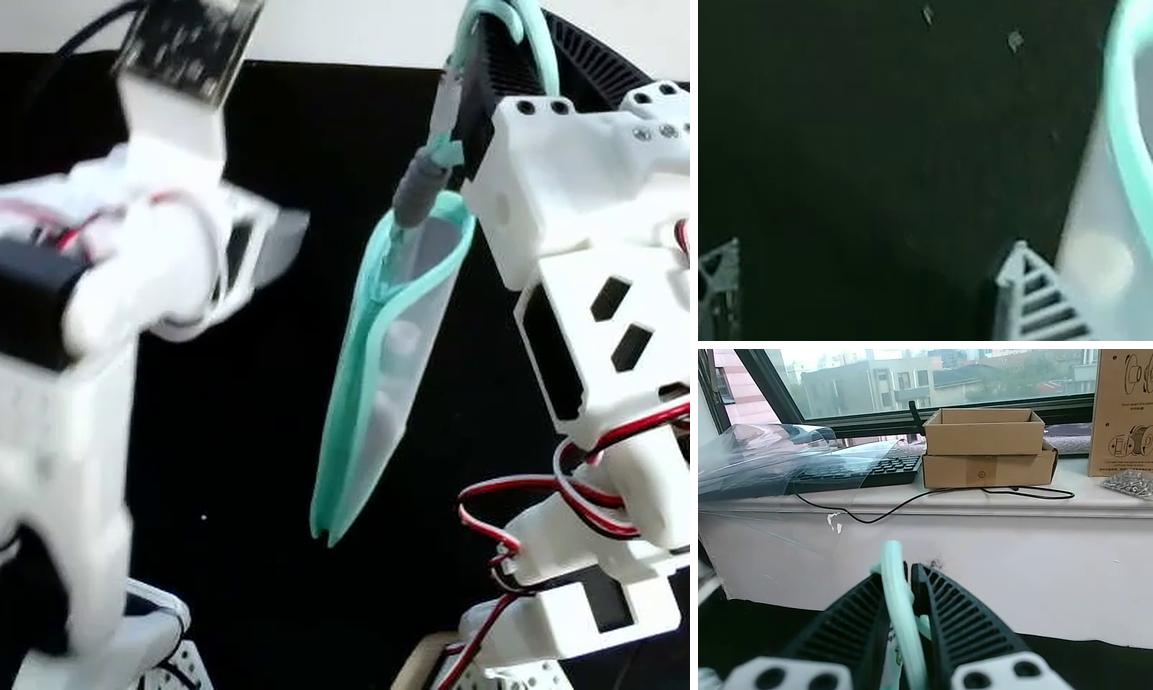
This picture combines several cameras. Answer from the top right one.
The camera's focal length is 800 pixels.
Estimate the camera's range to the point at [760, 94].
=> The distance between the lens and the point at [760, 94] is 368 mm.
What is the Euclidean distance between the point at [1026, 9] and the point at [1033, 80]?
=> As the crow flies, the point at [1026, 9] to the point at [1033, 80] is 37 mm.
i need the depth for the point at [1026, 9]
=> The point at [1026, 9] sits 399 mm from the camera.
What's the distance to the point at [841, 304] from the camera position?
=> From the viewpoint of this photo, the point at [841, 304] is 350 mm away.
